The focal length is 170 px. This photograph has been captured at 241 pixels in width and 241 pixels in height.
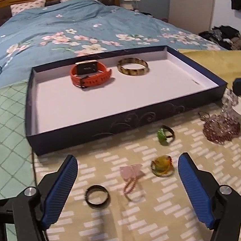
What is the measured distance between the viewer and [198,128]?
210 mm

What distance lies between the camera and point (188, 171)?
0.320 ft

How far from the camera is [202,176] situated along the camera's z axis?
0.280 ft

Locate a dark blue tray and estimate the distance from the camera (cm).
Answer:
(126, 121), 19.7 cm

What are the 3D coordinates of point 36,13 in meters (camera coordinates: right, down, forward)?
(-0.911, -1.115, 1.412)

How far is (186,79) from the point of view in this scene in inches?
11.96

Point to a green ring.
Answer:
(162, 134)

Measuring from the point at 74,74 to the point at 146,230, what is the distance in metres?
0.270

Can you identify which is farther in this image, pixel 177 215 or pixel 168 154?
pixel 168 154

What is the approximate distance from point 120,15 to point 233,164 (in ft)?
4.985

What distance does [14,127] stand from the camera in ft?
0.690

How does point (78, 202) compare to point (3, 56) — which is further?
point (3, 56)

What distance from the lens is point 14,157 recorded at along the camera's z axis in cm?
17.4

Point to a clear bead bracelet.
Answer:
(229, 106)

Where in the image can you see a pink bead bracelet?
(130,185)

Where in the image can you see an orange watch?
[90,74]

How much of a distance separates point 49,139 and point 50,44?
1.821ft

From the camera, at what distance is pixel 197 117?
22.6 cm

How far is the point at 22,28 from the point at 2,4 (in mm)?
1028

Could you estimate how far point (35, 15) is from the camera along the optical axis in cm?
139.8

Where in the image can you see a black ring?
(97, 196)

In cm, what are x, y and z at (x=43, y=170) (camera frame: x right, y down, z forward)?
(-8.1, 5.4, 16.4)

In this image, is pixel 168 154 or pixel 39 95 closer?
pixel 168 154
